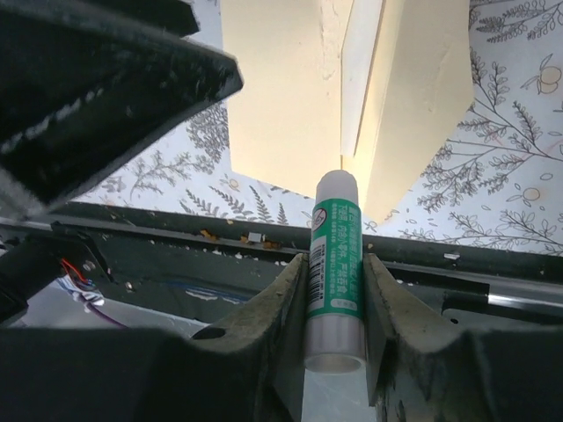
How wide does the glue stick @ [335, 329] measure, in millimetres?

I'd put it at 17 mm.

